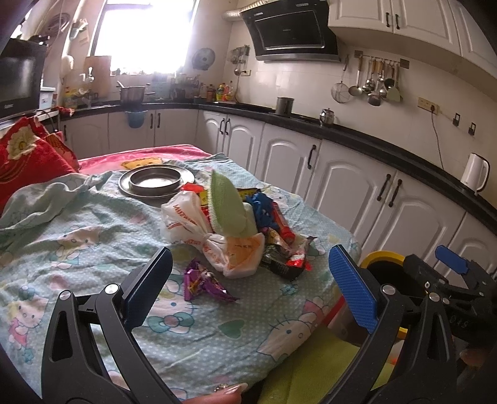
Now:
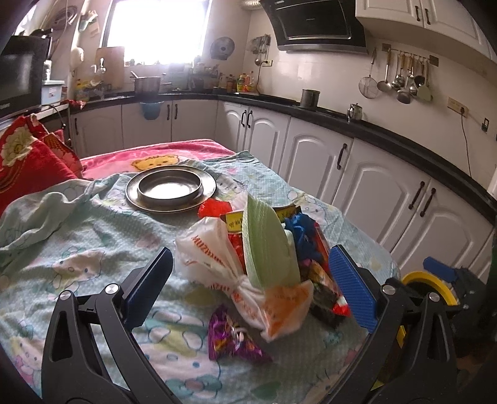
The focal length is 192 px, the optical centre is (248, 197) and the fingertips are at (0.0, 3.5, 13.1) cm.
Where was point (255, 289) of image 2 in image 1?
[219, 241]
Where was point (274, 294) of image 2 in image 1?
[233, 243]
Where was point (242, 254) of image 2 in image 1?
[209, 215]
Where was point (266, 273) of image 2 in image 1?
[227, 227]
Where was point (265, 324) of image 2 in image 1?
[226, 263]
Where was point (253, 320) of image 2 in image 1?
[218, 263]
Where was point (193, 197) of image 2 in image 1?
[175, 187]
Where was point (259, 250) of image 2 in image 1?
[220, 210]
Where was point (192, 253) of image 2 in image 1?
[173, 216]
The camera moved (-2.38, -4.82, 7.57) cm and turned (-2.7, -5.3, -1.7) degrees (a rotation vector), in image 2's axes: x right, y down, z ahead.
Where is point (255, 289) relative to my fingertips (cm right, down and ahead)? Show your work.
Match in image 1: (219, 241)
Lens distortion: too large to triangulate
Estimated depth ≈ 17.6 cm
Right of the camera ≈ 0.7 cm
Down from the camera ≈ 9.2 cm
From the fingertips = (right, down, depth) - fingertips = (0.7, 9.2, 17.6) - (0.0, 3.5, 13.1) = (0.7, 5.7, 4.5) cm
Is that point where the fingertips would close? no
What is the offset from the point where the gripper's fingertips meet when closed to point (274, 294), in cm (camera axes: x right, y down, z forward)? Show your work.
Match in image 1: (233, 243)
Lens distortion: too large to triangulate
Estimated depth ≈ 16.9 cm
Right of the camera ≈ 2.6 cm
Down from the camera ≈ 9.5 cm
From the fingertips = (right, down, depth) - fingertips = (2.6, 9.5, 16.9) - (0.0, 3.5, 13.1) = (2.6, 6.0, 3.8) cm
Is that point where the fingertips would close? no
